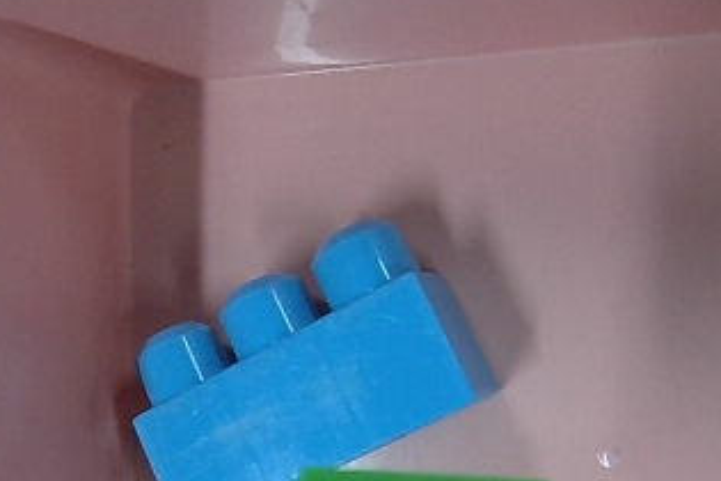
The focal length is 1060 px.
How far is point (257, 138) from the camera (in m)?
0.33
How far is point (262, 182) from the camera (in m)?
0.33
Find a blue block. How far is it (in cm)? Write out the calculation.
Pixel: (321, 390)
Edge pixels: (142, 443), (452, 296)
Span in pixels = sqrt((452 - 142)**2 + (443 - 296)**2) = 343 px
Real span ~ 9.7 cm
Distance = focal length * real span / span in pixels = 1060 * 9.7 / 343 = 30.0 cm
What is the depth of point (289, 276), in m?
0.33
